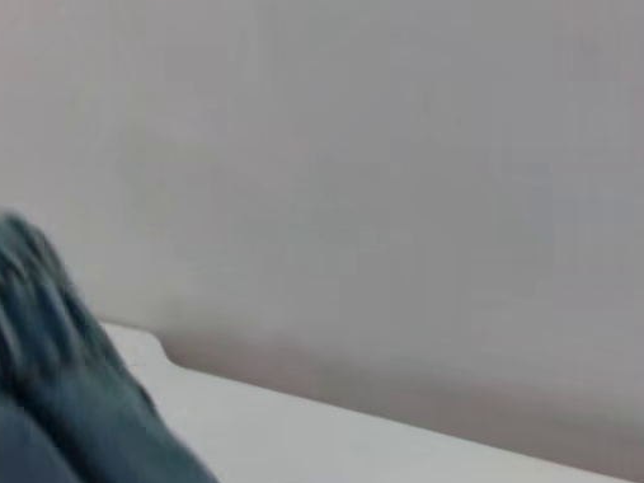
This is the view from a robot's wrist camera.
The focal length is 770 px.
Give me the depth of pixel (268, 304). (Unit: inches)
Pixel (268, 304) sits about 16.8 in away.

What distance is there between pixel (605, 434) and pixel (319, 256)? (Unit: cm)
~15.4 cm

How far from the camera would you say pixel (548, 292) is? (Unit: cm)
32.3 cm from the camera.

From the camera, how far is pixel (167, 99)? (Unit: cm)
Pixel (167, 99) sits about 37.8 cm away.

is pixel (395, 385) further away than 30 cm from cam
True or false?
True.

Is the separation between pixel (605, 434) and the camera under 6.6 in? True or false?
False.

